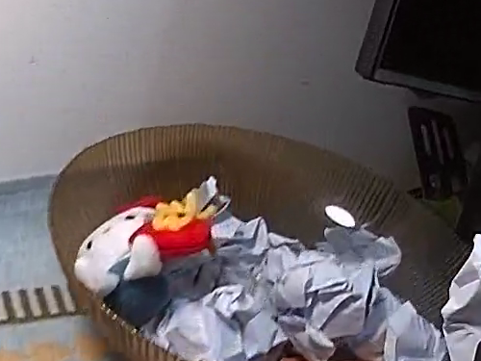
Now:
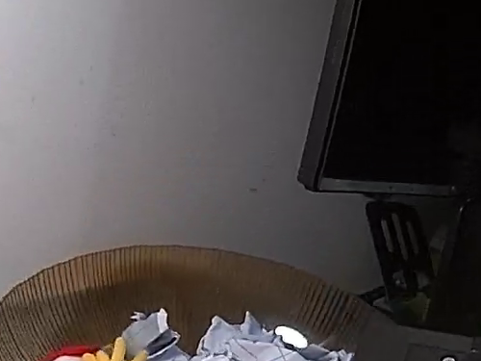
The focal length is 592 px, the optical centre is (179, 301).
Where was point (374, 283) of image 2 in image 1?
[415, 181]
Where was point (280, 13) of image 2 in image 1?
out of view
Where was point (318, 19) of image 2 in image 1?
out of view
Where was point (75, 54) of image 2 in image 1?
out of view
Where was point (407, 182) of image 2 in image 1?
[453, 84]
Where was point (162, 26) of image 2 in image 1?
out of view
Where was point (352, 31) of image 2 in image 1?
out of view
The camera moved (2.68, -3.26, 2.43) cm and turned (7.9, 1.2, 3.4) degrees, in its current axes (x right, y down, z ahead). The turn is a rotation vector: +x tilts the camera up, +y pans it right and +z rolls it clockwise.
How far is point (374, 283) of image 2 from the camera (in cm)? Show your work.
Same point in image 1: (415, 181)
Lens distortion: too large to triangulate
Depth ~ 56.9 cm
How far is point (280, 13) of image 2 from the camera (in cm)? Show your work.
Same point in image 1: out of view, so can't triangulate
Depth ~ 37.4 cm
